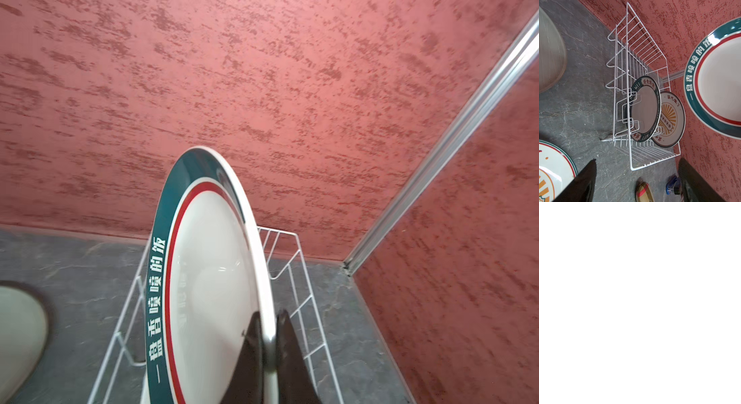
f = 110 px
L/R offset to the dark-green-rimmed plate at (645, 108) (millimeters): 22 right
